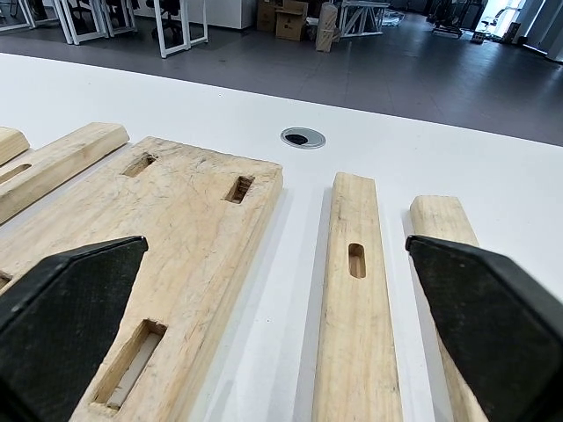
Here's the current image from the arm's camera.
camera to the board at (x=177, y=211) distance pls
Measure in centimetres. Number only.
=> 18.7
What's the length of the vector from the spot at pixel (x=173, y=329) to the board at (x=177, y=211)? Measure in centimetres. Number only.
=> 8.7
Which is nearer to the camera, would you say: the spot at pixel (x=557, y=189) or the spot at pixel (x=300, y=200)?
=> spot at pixel (x=300, y=200)
If I'm looking through this camera, how far away is the spot at pixel (x=434, y=305)? Measure in centimetres. Number only.
=> 8.0
What is the true 3D distance from the spot at pixel (x=300, y=200) to the spot at pixel (x=368, y=114)? Measure in centimetres. Number only.
=> 26.0
depth from camera for the spot at pixel (x=509, y=189)
Measure in centimetres. Number only.
=> 29.9
Is the gap between the camera and the spot at pixel (x=173, y=329) smaller than 20 cm?
=> Yep.
